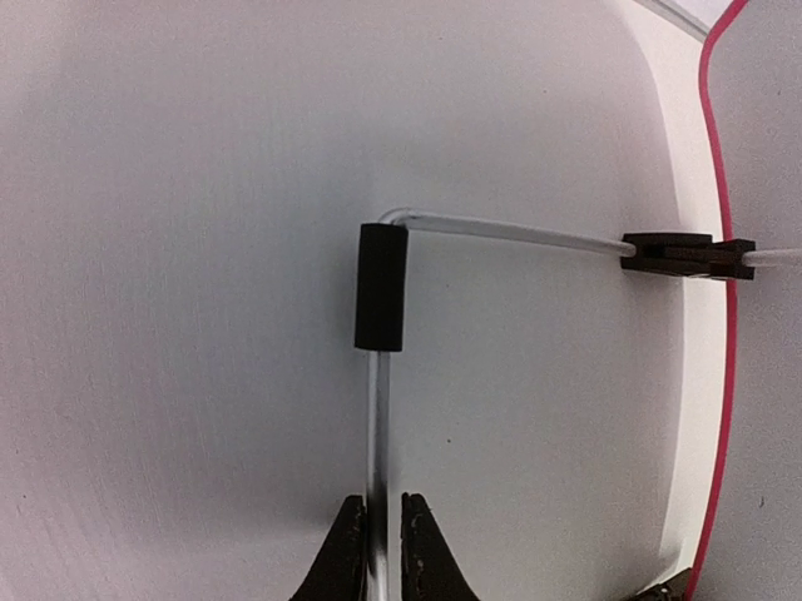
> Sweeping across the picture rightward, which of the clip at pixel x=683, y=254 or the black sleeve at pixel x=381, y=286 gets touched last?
the clip
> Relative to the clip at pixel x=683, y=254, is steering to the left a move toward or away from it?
away from
